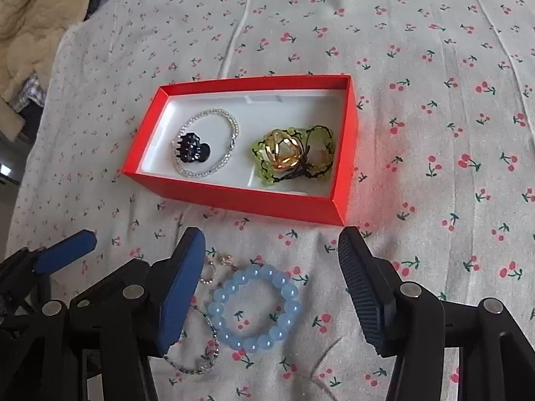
### To grasp the black hair clip seen at (192, 149), what opening width is needed? (in centimeters) Answer in a sentence.
For the black hair clip seen at (192, 149), the width is 3 centimeters.

### If you measured straight from the gold charm seen at (215, 268) to the bedspread seen at (497, 121) with a ruler, what would you get? (in centimeters) Answer in a sentence.
The bedspread seen at (497, 121) lies at a distance from the gold charm seen at (215, 268) of about 26 centimeters.

